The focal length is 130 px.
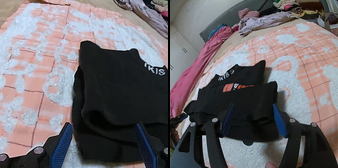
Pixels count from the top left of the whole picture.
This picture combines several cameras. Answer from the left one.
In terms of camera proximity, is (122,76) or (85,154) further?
(122,76)

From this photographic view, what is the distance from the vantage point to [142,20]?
0.70m

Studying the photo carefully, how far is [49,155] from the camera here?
72 mm

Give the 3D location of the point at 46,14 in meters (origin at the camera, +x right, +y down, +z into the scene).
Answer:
(-0.113, -0.197, 0.323)

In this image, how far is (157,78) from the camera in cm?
30.4

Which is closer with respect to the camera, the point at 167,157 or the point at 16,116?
the point at 167,157

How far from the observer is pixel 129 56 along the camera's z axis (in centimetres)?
29.2

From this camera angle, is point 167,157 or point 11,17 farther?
point 11,17

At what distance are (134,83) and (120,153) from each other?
5.64 inches

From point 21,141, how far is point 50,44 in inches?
7.37

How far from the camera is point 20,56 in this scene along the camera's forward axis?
0.674ft

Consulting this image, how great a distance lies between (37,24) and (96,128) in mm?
269

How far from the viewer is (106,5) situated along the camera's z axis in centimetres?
58.4

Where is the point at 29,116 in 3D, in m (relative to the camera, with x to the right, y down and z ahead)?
(-0.073, 0.041, 0.156)

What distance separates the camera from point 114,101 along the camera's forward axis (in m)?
0.18

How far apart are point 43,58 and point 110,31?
255 millimetres

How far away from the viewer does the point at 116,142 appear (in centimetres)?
15.8

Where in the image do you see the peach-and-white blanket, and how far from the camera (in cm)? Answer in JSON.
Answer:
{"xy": [18, 64], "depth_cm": 19.5}
